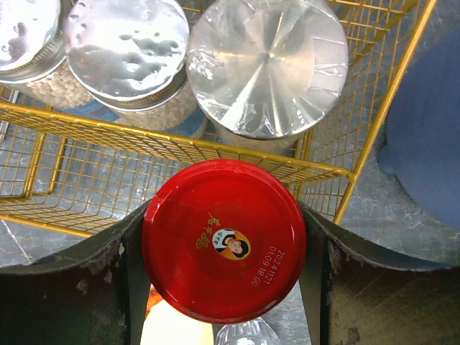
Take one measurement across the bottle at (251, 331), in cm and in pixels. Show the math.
Physical span ≈ 5.7 cm
Edges: (219, 331), (273, 331)
Apparent span = 273 − 219 = 54 px
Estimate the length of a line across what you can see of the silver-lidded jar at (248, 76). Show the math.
Physical span ≈ 6.5 cm
Edges: (188, 76), (346, 76)
Apparent span = 346 − 188 = 158 px
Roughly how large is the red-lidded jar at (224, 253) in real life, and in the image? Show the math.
Physical span ≈ 6.4 cm
Edges: (224, 159), (224, 323)
Apparent span = 323 − 159 = 164 px
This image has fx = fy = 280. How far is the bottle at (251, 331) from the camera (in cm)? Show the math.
Depth = focal length × physical span / apparent span = 280 × 5.7 / 54 = 29.6 cm
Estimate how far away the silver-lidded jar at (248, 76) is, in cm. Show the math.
Depth = focal length × physical span / apparent span = 280 × 6.5 / 158 = 11.5 cm
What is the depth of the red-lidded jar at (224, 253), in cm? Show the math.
Depth = focal length × physical span / apparent span = 280 × 6.4 / 164 = 10.9 cm
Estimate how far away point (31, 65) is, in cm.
12.3
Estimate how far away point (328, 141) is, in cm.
30.7
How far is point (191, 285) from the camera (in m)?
0.111
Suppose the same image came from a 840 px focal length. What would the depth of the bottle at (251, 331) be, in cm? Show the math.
Depth = focal length × physical span / apparent span = 840 × 5.7 / 54 = 88.7 cm
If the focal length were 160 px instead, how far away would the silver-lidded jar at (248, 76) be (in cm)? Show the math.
Depth = focal length × physical span / apparent span = 160 × 6.5 / 158 = 6.6 cm
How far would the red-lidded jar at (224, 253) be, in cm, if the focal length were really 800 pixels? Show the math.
Depth = focal length × physical span / apparent span = 800 × 6.4 / 164 = 31.2 cm
